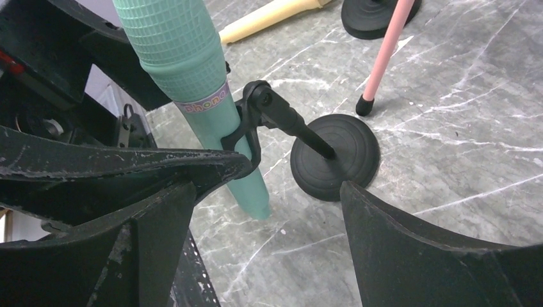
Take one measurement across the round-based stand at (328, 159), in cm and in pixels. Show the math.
Actual span ≈ 11.4 cm
Endpoints: (294, 178), (374, 135)
Span in the image = √((374 - 294)² + (178 - 135)²) = 91 px
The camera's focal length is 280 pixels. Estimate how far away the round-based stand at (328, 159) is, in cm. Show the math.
Depth = focal length × actual span / span in the image = 280 × 11.4 / 91 = 35.1 cm
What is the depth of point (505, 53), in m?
0.302
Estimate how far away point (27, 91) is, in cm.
14.8
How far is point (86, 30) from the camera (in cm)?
16.8
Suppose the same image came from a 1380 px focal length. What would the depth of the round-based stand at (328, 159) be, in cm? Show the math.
Depth = focal length × actual span / span in the image = 1380 × 11.4 / 91 = 172.9 cm
